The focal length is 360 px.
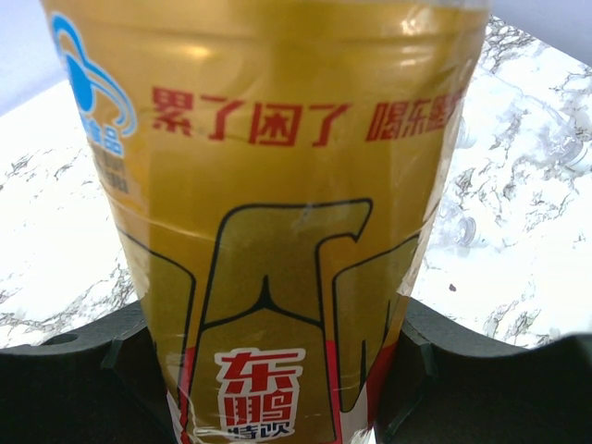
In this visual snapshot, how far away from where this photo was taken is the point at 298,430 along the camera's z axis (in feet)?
0.271

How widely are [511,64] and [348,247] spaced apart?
642mm

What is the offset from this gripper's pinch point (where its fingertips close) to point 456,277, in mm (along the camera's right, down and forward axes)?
(184, 38, 256)

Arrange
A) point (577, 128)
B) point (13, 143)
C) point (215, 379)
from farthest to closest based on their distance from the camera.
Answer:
point (577, 128), point (13, 143), point (215, 379)

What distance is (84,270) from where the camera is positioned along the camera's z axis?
1.301ft

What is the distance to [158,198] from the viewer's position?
0.184 ft

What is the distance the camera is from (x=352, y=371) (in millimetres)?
78

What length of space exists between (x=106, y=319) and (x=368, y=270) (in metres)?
0.067

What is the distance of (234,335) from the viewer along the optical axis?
0.220 feet

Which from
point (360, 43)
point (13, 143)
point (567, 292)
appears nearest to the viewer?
point (360, 43)

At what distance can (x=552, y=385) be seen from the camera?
0.038 meters

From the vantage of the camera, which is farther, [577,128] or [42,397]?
[577,128]

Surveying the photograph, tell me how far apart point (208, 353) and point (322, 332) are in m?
0.022

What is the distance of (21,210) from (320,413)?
48.5cm

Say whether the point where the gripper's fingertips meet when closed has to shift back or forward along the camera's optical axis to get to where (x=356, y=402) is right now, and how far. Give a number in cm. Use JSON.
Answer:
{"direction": "back", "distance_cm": 6.5}

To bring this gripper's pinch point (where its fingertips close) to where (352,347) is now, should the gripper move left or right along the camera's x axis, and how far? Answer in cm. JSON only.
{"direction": "right", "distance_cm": 1.8}

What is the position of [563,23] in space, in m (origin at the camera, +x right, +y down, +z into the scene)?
(0.433, -0.332, 0.587)

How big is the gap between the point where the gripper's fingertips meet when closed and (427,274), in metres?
0.300

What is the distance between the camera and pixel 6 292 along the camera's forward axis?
1.258 ft

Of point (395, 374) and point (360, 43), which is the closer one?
point (360, 43)

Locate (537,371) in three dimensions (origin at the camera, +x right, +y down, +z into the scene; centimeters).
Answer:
(2.7, 1.6, 4.0)

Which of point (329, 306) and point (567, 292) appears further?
point (567, 292)

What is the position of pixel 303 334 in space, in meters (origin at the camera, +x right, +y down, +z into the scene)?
(0.001, 0.020, 0.068)

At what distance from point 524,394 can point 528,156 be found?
53.2cm

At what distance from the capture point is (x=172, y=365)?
75 millimetres

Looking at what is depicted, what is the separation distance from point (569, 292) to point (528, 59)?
14.85 inches

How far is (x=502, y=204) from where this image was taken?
0.447 meters
